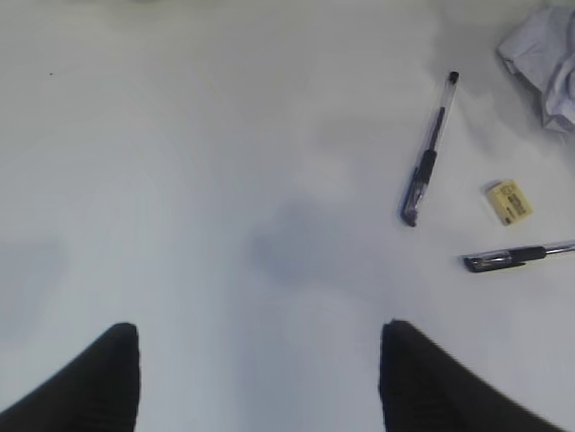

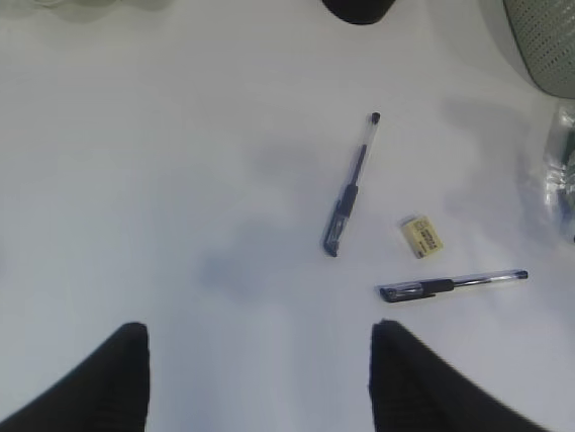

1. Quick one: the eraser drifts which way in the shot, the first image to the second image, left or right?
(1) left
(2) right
1
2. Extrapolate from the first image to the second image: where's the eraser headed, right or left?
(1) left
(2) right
1
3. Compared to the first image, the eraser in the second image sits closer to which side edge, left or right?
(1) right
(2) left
2
